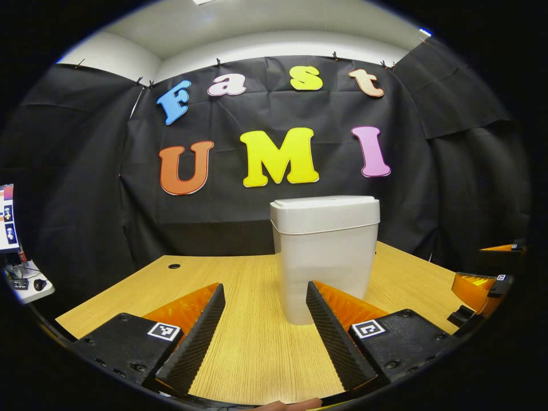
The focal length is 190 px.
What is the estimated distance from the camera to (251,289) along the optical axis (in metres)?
0.463

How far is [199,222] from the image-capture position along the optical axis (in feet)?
2.459

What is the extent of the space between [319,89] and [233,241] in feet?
3.225

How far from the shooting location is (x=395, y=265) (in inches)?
19.51

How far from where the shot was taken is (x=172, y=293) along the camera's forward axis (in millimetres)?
404

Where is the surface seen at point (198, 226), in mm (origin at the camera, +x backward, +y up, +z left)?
(-750, -103, 332)

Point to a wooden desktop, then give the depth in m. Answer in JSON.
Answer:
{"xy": [246, 342], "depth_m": 0.242}

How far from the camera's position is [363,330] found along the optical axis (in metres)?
0.062

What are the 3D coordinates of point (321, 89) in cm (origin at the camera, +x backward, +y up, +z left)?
(-77.5, 71.1, -26.0)

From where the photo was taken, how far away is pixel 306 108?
781 mm

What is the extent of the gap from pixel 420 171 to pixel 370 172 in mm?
324

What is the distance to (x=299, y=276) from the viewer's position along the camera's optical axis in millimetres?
270

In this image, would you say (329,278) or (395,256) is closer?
(329,278)

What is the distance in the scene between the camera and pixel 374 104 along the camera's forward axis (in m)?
0.730

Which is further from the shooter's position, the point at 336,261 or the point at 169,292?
the point at 169,292

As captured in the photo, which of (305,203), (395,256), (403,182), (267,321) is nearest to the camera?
(305,203)

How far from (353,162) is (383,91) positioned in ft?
1.952

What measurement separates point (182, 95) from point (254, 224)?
0.896 metres
